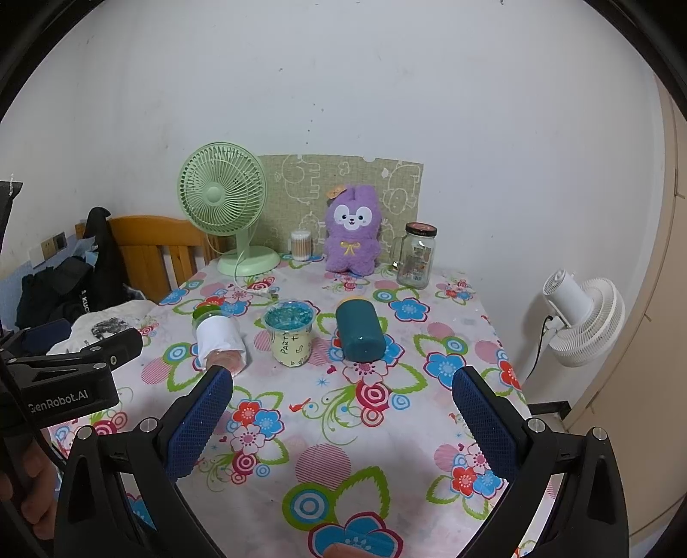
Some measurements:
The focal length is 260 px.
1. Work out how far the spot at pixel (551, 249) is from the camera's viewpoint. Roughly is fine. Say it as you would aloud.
Sixty-four centimetres
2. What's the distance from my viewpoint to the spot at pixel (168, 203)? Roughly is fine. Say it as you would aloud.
Seventy-three centimetres
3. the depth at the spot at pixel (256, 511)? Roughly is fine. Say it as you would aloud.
Eighteen centimetres
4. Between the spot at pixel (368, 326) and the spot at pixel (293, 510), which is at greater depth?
The spot at pixel (368, 326)
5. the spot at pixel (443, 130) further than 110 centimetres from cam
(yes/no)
No
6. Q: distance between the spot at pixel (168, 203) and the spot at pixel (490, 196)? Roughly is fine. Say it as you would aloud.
One hundred one centimetres
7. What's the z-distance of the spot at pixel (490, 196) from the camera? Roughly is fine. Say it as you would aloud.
Sixty-one centimetres
